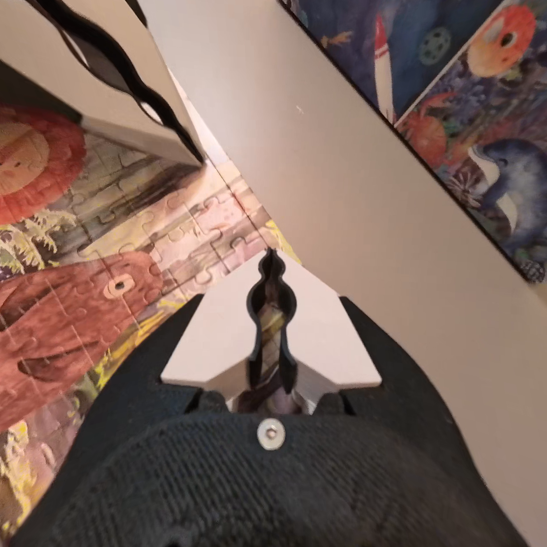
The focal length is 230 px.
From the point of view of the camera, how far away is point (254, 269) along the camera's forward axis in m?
0.111

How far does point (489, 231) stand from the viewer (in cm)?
16.8

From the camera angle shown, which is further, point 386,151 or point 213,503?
point 386,151

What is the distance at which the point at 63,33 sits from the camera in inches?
3.84

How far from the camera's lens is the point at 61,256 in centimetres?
14.6

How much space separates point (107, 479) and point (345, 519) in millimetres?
43

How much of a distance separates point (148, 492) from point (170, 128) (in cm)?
16.6

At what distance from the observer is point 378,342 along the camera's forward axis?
76 mm

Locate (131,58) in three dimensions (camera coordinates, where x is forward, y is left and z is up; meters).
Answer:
(0.114, 0.070, 0.106)

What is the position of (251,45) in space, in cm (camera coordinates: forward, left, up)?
(18.4, 1.7, 18.1)

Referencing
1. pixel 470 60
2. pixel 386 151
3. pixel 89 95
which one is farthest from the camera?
pixel 386 151

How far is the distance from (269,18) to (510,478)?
36.8cm

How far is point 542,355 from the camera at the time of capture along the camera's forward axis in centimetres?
16.1

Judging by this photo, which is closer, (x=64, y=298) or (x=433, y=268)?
(x=64, y=298)

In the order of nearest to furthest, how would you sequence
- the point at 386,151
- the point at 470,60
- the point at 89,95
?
1. the point at 89,95
2. the point at 470,60
3. the point at 386,151

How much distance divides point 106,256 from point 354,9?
23.5 centimetres

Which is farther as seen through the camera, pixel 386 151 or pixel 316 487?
pixel 386 151

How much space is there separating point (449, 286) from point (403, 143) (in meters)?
0.113

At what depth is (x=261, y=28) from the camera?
187mm

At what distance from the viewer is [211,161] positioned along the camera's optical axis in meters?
0.165

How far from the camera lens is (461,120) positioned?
0.149 metres

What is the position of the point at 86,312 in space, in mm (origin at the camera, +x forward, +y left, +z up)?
(143, 113, -23)

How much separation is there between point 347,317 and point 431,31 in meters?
0.182
